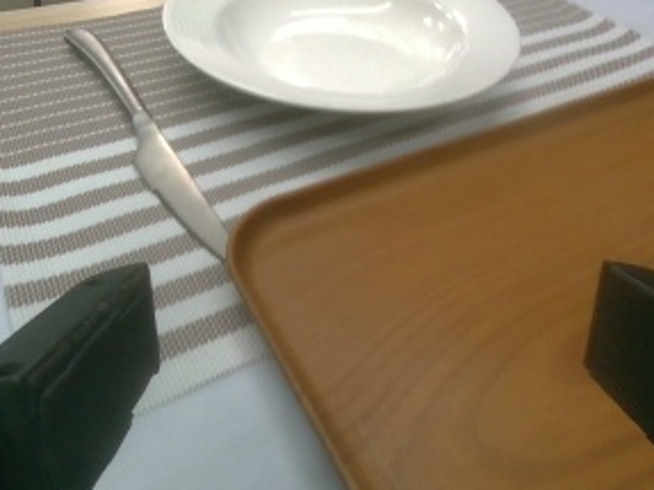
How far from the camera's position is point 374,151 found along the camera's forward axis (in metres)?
0.264

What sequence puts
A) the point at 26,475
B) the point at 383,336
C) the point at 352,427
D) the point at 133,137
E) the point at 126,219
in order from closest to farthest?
the point at 26,475 → the point at 352,427 → the point at 383,336 → the point at 126,219 → the point at 133,137

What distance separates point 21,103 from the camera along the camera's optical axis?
27.0cm

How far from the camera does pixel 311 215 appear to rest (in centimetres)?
22.0

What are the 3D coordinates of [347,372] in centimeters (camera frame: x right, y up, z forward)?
(0.7, -4.5, 17.3)

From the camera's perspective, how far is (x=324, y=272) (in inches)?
7.93

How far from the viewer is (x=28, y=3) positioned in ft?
3.795

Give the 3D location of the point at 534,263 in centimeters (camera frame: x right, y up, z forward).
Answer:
(8.9, -0.8, 21.3)

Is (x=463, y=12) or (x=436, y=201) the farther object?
(x=463, y=12)

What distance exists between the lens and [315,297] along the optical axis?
0.632ft

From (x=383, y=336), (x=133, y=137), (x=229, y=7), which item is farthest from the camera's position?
(x=229, y=7)

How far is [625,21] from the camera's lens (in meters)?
0.404

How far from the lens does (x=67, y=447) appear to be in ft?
0.208

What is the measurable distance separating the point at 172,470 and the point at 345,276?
94mm

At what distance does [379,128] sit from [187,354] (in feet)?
0.542

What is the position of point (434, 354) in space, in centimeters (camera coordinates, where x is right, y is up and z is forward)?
(3.9, -4.0, 18.0)

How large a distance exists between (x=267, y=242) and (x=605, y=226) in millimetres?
158

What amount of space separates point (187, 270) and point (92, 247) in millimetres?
42

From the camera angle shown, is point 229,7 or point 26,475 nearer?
point 26,475

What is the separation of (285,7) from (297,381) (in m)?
0.278

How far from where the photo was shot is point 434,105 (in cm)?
23.7

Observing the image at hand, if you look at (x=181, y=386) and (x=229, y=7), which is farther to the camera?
(x=229, y=7)

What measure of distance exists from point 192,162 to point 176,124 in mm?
35
